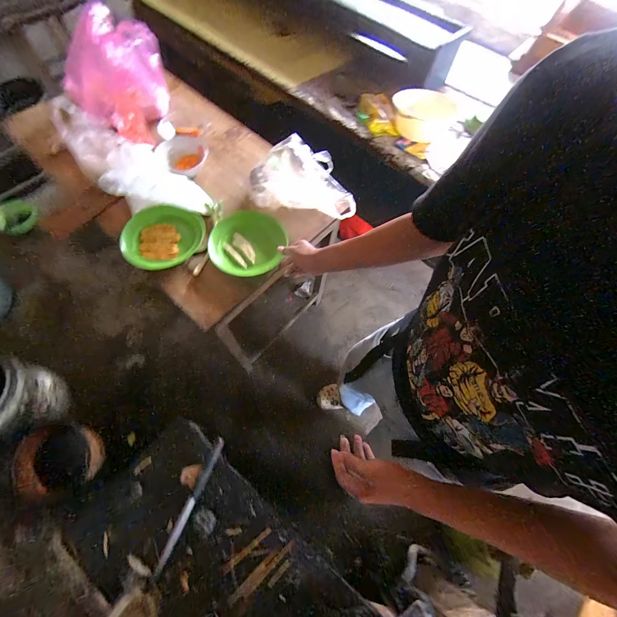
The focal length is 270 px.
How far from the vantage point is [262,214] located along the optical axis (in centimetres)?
81.3

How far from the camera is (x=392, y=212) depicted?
1.10 meters

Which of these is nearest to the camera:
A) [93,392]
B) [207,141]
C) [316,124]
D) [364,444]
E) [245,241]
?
[364,444]

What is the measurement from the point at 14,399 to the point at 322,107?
1.64 m

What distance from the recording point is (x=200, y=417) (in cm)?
124.0

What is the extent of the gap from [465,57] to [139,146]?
142.5 centimetres

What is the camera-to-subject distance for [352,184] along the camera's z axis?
1036 millimetres

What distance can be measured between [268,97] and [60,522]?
180.4 cm

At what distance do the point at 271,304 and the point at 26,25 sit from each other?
2157 mm

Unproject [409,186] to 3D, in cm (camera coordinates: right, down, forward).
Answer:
(38.7, -46.6, 103.8)

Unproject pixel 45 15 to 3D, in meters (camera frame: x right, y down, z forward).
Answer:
(-1.477, -1.647, 1.522)

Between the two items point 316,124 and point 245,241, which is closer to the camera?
point 245,241

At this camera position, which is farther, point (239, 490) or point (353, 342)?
point (353, 342)

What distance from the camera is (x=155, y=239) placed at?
76.1 centimetres

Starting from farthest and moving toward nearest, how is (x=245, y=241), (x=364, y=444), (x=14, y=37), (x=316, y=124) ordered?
(x=14, y=37), (x=316, y=124), (x=245, y=241), (x=364, y=444)

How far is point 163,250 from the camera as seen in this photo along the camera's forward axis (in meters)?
0.76

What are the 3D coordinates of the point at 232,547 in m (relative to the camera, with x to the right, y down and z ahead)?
(-0.201, 0.632, 0.716)

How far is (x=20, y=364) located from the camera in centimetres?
110.3

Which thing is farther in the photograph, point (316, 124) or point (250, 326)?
point (250, 326)

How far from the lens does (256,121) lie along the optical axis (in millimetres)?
1223

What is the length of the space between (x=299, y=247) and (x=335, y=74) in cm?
121.8

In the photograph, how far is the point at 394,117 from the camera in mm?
1049

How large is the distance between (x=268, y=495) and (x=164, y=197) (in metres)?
0.94
